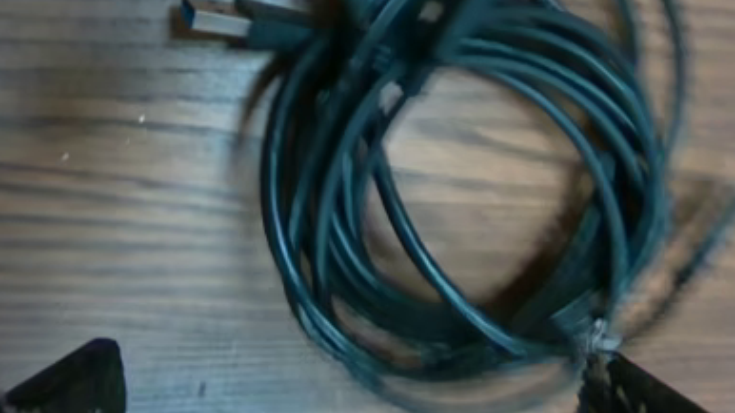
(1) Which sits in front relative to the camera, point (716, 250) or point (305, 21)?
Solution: point (305, 21)
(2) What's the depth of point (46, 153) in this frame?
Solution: 144 mm
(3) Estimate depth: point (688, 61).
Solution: 203 mm
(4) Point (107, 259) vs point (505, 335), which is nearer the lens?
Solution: point (107, 259)
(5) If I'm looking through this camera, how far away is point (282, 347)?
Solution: 172 mm
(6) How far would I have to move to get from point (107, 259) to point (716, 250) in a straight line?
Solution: 199 mm
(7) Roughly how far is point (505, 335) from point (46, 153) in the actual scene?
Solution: 129 mm
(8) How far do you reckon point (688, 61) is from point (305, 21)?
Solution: 133 mm
